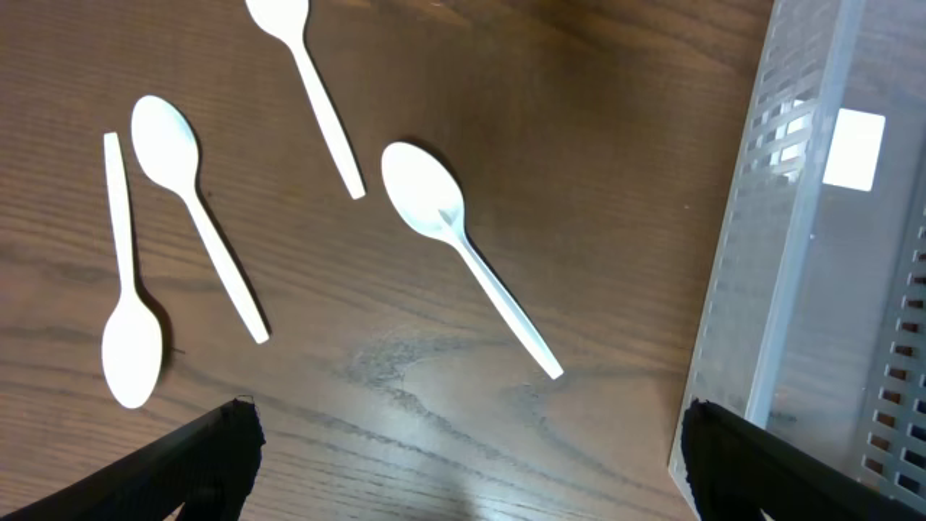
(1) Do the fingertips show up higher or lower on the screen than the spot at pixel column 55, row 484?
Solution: higher
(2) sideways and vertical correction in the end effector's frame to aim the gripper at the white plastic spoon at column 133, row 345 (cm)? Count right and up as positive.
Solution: (-20.2, -9.8)
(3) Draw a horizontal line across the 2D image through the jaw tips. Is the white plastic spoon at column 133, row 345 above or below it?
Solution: above
